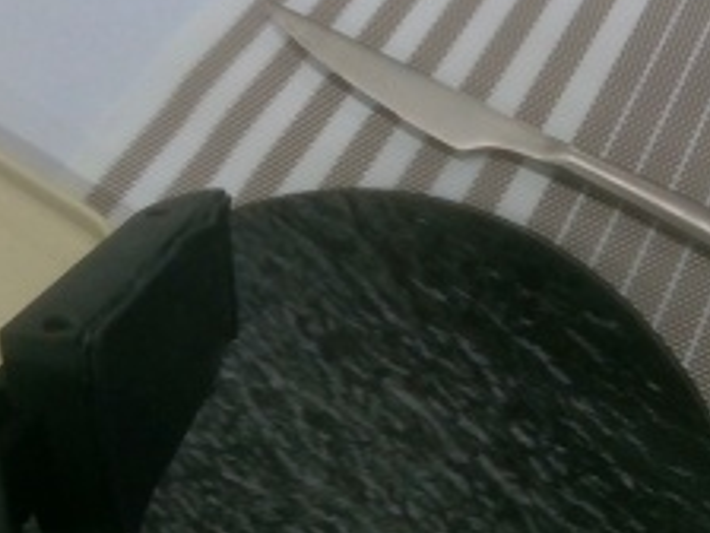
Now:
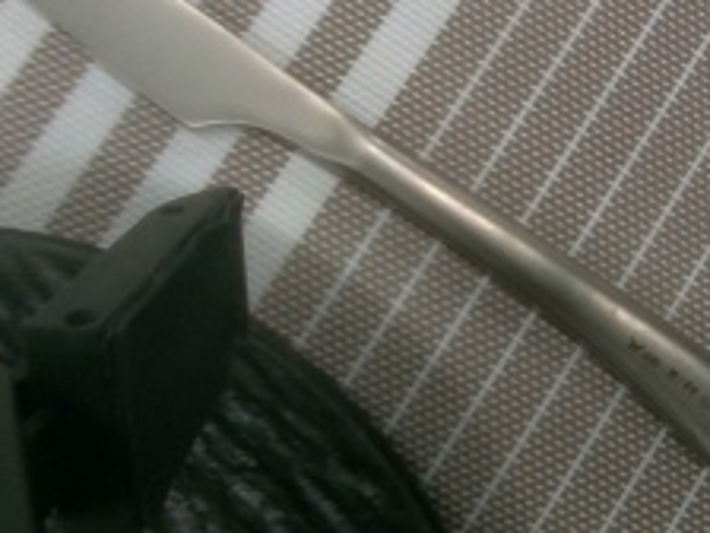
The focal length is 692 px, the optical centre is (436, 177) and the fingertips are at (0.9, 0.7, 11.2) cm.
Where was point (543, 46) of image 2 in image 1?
[662, 90]
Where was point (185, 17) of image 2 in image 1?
[451, 94]
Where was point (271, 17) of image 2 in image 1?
[501, 90]
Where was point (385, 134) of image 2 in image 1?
[578, 144]
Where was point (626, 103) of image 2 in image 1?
out of view
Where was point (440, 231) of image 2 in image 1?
[619, 201]
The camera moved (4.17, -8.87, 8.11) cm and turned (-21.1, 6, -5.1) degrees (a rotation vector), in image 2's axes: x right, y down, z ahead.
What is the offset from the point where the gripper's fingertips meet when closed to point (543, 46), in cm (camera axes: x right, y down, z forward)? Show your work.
Same point in image 1: (662, 90)
Lens distortion: small
With the camera's turn undone = (662, 90) rotated by (21.1, -6, 5.1) degrees = (624, -167)
Parallax in y = -167 − 46 = -213 px
Pixels from centre = -167 − 177 = -344 px
Depth = (focal length × move down − pixels from centre × move ahead) ÷ parallax = (692 × (-8.87) − (-344) × 8.11) ÷ (-213) = (-6138.04 − (-2789.84)) ÷ (-213) = -3348.2 ÷ (-213) = 15.7 cm
Right of the camera = (x − centre x) × depth ÷ focal length = (543 − 436) × 15.7 ÷ 692 = 2.4 cm
Down from the camera = (y − centre y) × depth ÷ focal length = (46 − 177) × 15.7 ÷ 692 = -3.0 cm
From the fingertips = (right, down, depth) − fingertips = (2.4, -3.0, 15.7) − (0.9, 0.7, 11.2) = (1.5, -3.7, 4.5) cm
Between the fingers? no
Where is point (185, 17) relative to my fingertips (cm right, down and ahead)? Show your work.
Same point in image 1: (451, 94)
Lens distortion: small
With the camera's turn undone = (451, 94) rotated by (21.1, -6, 5.1) degrees = (396, -192)
Parallax in x = 396 − 185 = 211 px
Pixels from centre = 396 − 436 = -40 px
Depth = (focal length × move right − pixels from centre × move ahead) ÷ parallax = (692 × 4.17 − (-40) × 8.11) ÷ 211 = (2885.64 − (-324.4)) ÷ 211 = 3210.04 ÷ 211 = 15.2 cm
Right of the camera = (x − centre x) × depth ÷ focal length = (185 − 436) × 15.2 ÷ 692 = -5.5 cm
Down from the camera = (y − centre y) × depth ÷ focal length = (17 − 177) × 15.2 ÷ 692 = -3.5 cm
From the fingertips = (right, down, depth) − fingertips = (-5.5, -3.5, 15.2) − (0.9, 0.7, 11.2) = (-6.4, -4.2, 4.0) cm
Between the fingers? no
